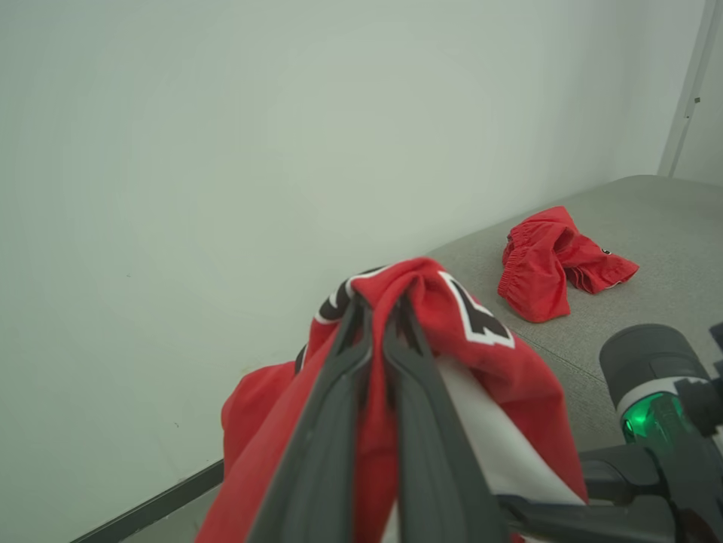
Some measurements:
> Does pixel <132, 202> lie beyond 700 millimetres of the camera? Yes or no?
no
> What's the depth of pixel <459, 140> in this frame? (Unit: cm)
Maybe 72.2 centimetres.
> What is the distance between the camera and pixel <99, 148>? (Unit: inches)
Close to 15.5 inches.
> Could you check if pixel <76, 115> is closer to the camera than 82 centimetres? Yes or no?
yes
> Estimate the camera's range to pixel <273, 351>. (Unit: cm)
Its depth is about 64.7 centimetres.
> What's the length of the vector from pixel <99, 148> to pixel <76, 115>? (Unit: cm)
The distance is about 3.6 centimetres.
